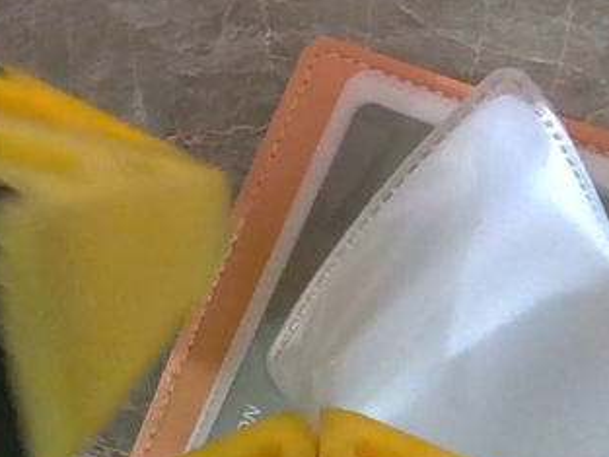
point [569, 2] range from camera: 12.9 cm
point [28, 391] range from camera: 8.1 cm
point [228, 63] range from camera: 15.5 cm
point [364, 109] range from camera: 14.1 cm
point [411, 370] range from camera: 11.7 cm
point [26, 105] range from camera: 10.3 cm
